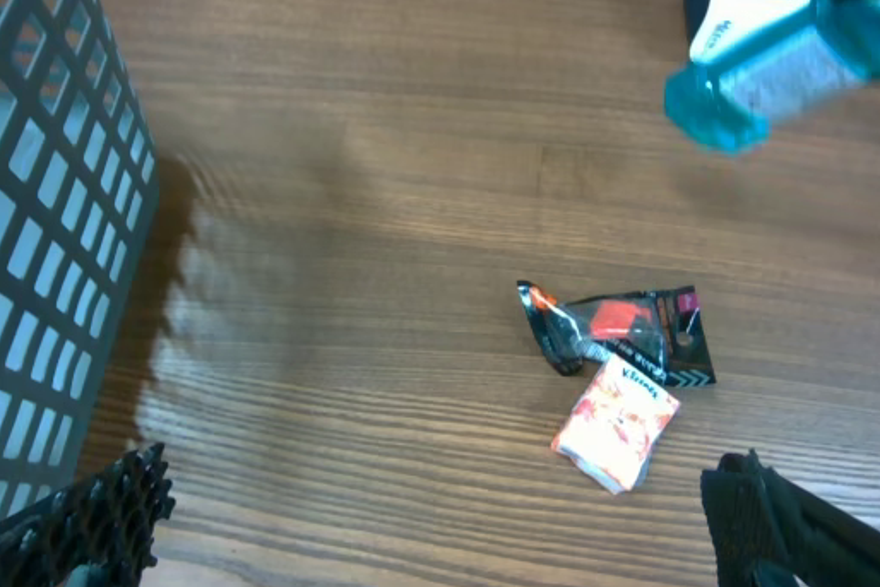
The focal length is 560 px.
> what is distance of the blue bottle seen at (856, 40) to the camera
(Unit: millimeters)
294 mm
> Determine the lateral and vertical displacement of the end effector required to align it with the blue bottle seen at (856, 40) in the gripper frame. (Unit: millimeters)
226 mm to the right, 63 mm up
